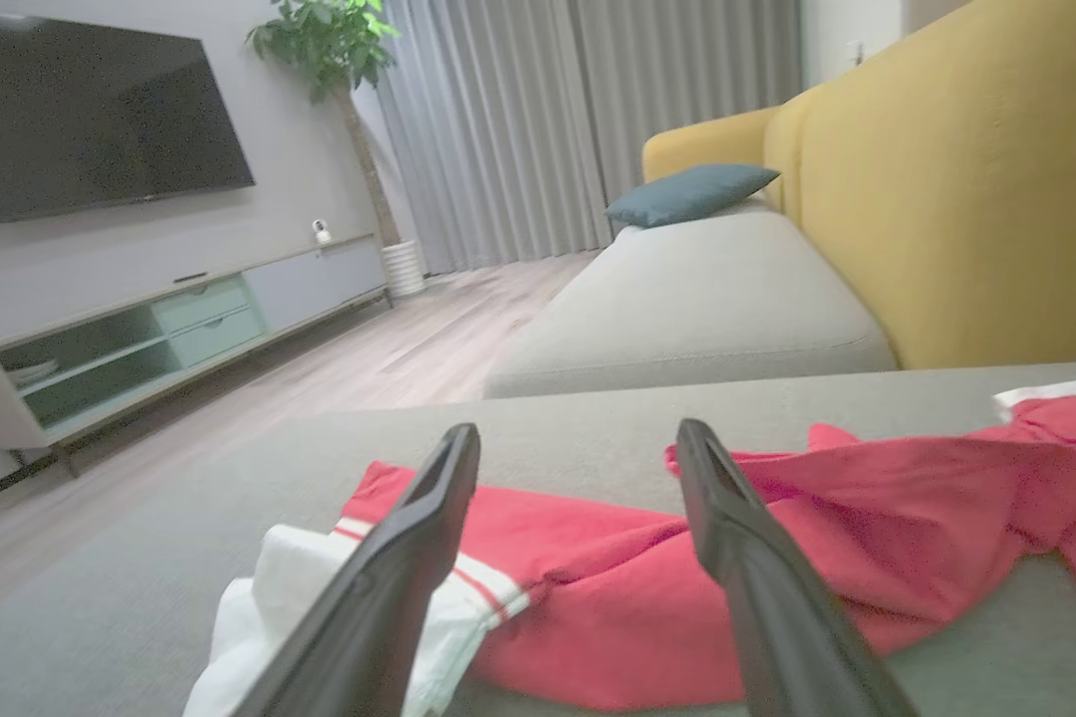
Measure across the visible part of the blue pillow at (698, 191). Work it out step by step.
Actual span ≈ 51.4 cm
Edges: (618, 221), (763, 168)
Apparent span = √((763 - 618)² + (221 - 168)²) = 154 px
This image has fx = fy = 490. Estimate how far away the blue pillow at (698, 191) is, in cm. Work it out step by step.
Distance = focal length × actual span / apparent span = 490 × 51.4 / 154 = 163.5 cm
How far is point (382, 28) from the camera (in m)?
3.092
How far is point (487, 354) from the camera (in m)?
1.928
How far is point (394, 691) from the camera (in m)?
0.066
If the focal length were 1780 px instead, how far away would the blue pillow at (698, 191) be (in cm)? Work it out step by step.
Distance = focal length × actual span / apparent span = 1780 × 51.4 / 154 = 594.1 cm
